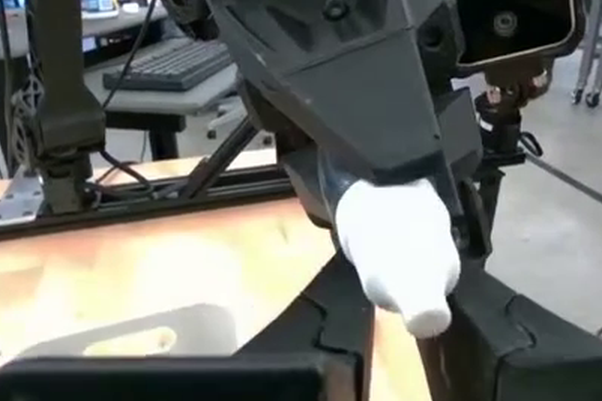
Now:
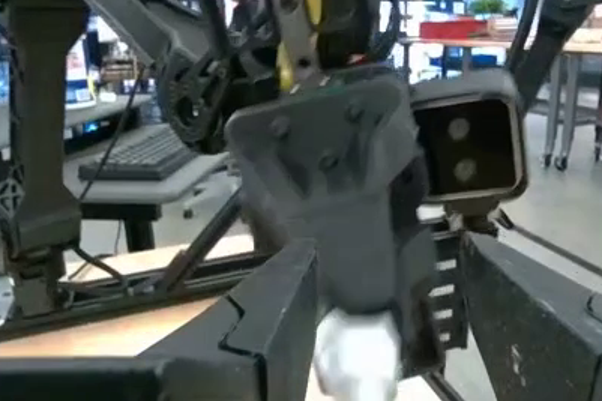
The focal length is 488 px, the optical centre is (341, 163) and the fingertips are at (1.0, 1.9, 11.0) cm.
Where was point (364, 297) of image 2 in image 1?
[396, 157]
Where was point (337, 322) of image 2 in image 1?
[362, 190]
